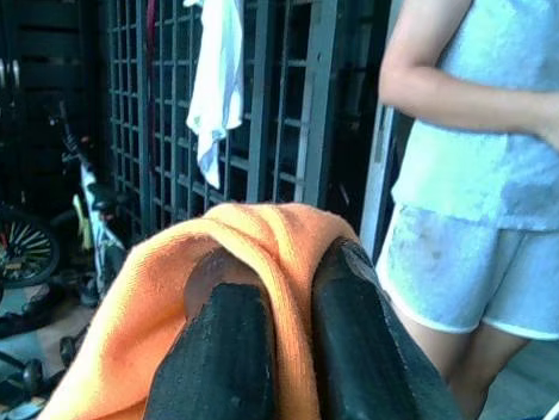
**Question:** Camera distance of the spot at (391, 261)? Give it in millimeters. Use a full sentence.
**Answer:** Seen from the camera, the spot at (391, 261) lies at a depth of 778 mm.

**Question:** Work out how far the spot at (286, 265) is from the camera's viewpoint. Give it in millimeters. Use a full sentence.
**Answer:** Measured from the camera, the spot at (286, 265) is 78 mm away.

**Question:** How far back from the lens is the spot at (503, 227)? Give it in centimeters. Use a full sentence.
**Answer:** The estimated depth of the spot at (503, 227) from the camera is 69 cm.

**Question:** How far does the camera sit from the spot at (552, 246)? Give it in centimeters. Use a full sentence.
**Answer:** Looking through the camera, the spot at (552, 246) is about 73 cm away.

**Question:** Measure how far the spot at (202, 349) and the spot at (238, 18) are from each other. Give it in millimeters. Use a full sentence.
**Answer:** The segment joining the spot at (202, 349) and the spot at (238, 18) has a length of 1106 mm.

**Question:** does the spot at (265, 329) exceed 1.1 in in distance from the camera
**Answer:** Yes

